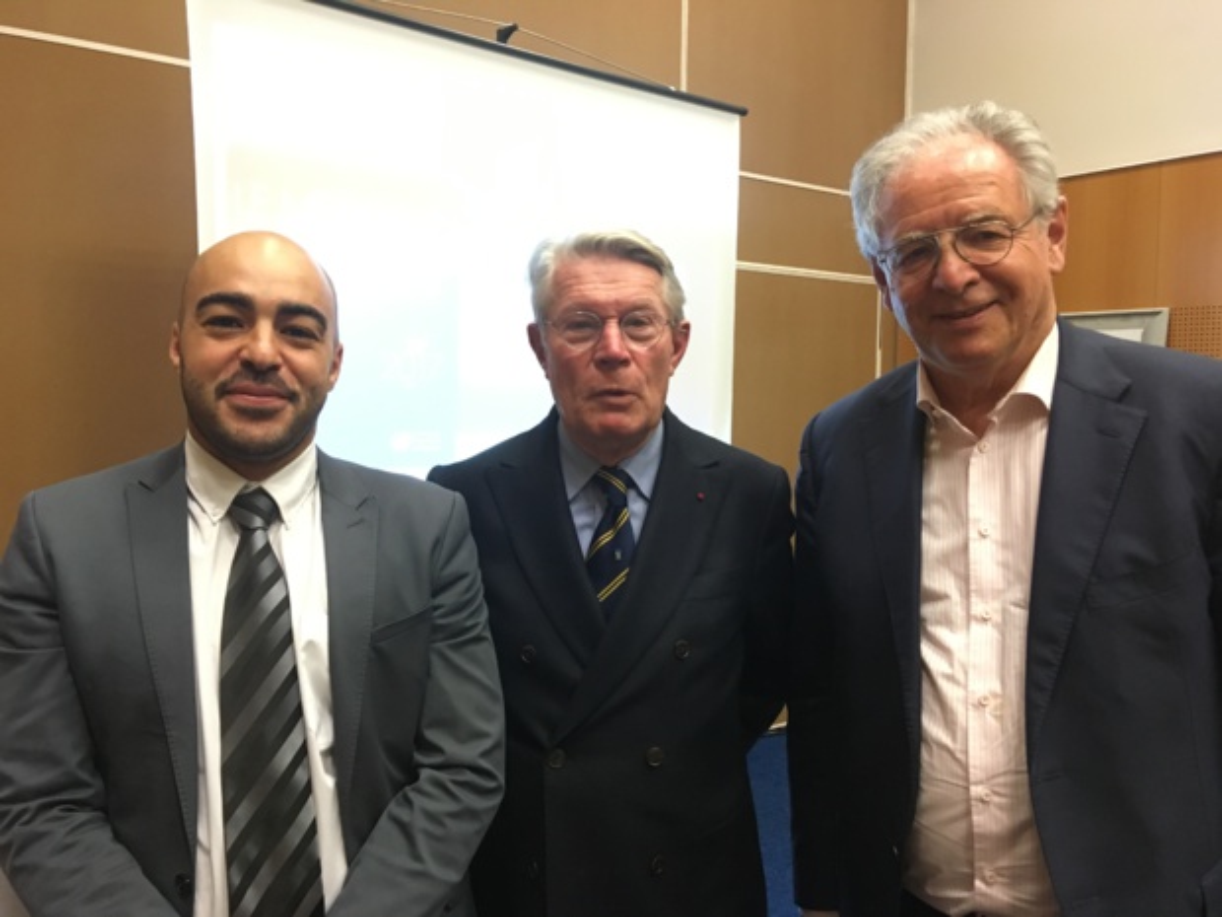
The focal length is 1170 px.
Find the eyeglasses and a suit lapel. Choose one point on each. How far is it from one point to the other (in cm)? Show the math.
Eyeglasses: pixel (962, 243), depth ≈ 107.7 cm
Suit lapel: pixel (1075, 503), depth ≈ 104.3 cm
Gap in the image plane ≈ 25.4 cm
Depth gap = 107.7 − 104.3 = 3.4 cm
Straight-line distance = √(gap in the image plane² + depth gap²) = √(25.4² + 3.4²) = 25.6 cm
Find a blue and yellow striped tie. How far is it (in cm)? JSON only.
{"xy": [611, 539], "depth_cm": 127.4}
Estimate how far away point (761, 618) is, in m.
1.314
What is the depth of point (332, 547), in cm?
114.1
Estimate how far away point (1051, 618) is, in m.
1.031
